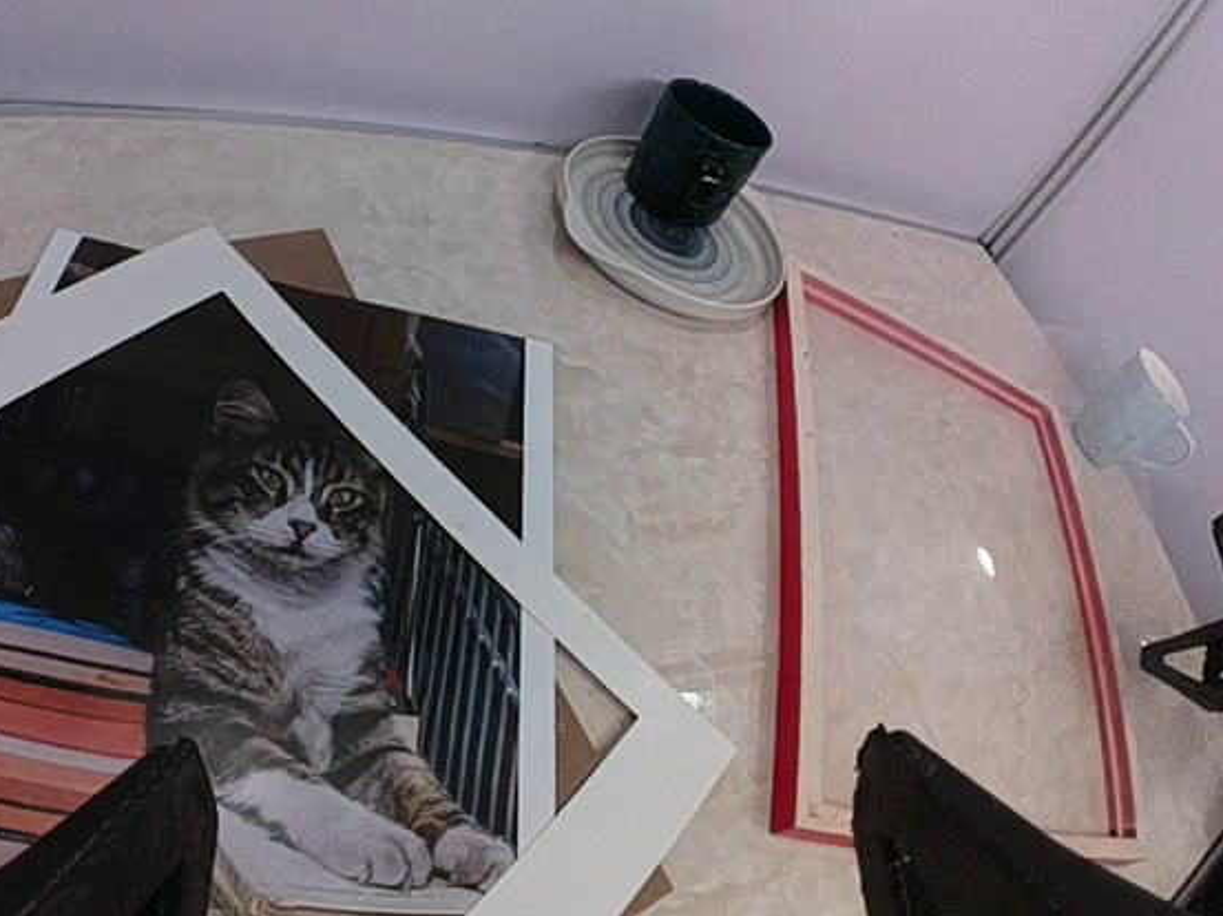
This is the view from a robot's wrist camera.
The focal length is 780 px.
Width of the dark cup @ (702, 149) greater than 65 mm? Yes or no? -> yes
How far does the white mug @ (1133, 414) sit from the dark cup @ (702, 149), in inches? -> I'd say 19.7 in.
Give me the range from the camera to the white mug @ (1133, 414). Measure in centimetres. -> About 58.5 cm.
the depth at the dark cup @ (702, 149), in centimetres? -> Estimated at 51.5 cm.
